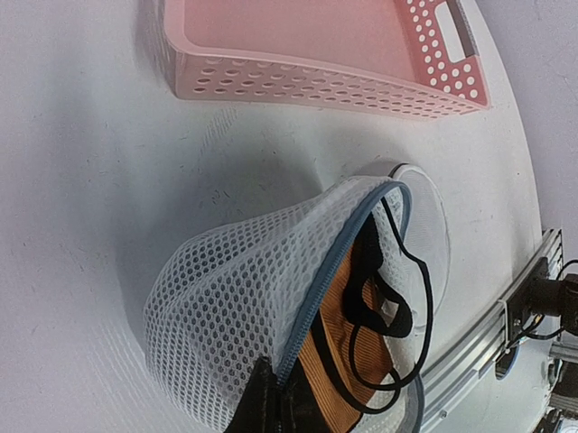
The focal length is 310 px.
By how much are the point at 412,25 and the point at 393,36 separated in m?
0.04

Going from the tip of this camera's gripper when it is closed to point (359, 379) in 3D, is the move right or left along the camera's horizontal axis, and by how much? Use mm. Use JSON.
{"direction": "right", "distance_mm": 45}

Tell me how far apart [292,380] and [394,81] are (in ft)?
0.63

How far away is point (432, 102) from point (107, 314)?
0.31 meters

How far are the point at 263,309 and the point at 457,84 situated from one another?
12.07 inches

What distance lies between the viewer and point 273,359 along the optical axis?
8.2cm

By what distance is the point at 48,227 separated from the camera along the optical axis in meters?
0.17

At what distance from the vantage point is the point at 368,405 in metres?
0.15

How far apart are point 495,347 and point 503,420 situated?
23.3cm

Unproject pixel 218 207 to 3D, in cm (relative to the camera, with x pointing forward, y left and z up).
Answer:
(21.9, 4.6, 0.3)

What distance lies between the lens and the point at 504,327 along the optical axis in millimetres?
369

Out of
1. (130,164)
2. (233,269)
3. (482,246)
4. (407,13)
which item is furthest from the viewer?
(482,246)

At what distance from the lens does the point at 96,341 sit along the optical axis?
0.18 m

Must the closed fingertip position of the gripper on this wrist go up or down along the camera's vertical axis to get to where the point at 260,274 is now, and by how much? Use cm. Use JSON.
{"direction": "up", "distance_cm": 3.1}

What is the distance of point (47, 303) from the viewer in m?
0.16

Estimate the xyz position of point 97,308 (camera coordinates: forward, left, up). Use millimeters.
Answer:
(179, 126, -67)

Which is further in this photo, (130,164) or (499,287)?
(499,287)

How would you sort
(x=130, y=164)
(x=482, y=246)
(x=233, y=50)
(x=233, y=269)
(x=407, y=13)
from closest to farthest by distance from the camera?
(x=233, y=269) < (x=233, y=50) < (x=130, y=164) < (x=407, y=13) < (x=482, y=246)

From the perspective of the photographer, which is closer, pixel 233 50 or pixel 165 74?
pixel 233 50

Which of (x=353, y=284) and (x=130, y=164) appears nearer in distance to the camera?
(x=353, y=284)

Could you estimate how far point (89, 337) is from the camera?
175mm

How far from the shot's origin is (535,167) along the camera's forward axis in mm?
471

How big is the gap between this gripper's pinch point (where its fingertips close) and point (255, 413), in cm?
3.2

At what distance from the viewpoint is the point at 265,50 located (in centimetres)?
23.9

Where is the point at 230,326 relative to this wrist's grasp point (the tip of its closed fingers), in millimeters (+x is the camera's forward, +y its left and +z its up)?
(11, 17, 12)

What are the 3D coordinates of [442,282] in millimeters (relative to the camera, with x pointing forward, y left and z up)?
(315, -185, -81)

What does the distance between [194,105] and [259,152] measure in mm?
61
